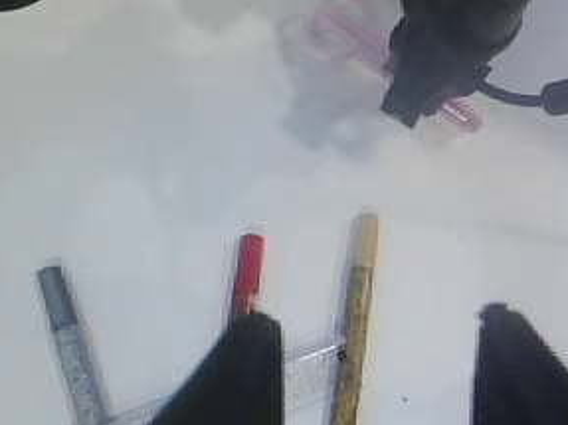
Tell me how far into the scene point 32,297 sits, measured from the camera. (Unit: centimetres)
52.7

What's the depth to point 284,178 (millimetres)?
567

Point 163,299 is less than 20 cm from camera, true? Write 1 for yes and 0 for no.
0

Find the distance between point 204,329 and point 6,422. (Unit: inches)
4.1

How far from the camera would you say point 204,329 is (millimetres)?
534

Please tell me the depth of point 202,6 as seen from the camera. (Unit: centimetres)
59.6

